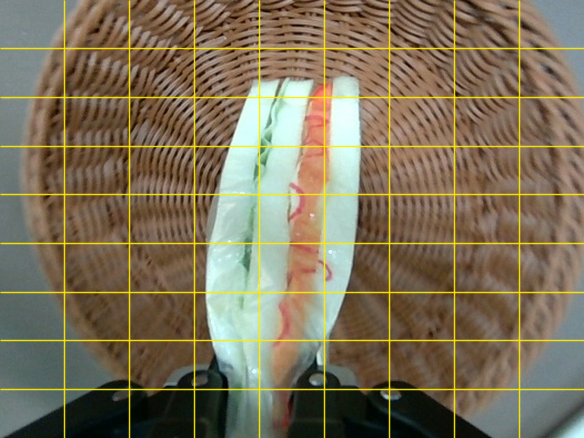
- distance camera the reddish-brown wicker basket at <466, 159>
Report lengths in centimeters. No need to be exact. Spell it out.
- Twenty-four centimetres
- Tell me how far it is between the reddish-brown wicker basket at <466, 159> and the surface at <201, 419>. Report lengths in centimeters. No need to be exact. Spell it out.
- Twenty centimetres
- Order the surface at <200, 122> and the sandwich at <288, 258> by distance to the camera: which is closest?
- The sandwich at <288, 258>
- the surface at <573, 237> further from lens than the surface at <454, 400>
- No
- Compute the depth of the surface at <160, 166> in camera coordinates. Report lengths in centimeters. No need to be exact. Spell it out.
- Twenty-seven centimetres
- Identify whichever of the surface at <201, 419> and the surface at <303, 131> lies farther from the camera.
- The surface at <303, 131>
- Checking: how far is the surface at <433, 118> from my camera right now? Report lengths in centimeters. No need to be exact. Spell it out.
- Twenty-four centimetres
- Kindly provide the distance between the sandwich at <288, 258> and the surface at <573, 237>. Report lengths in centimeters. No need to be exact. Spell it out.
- Fourteen centimetres
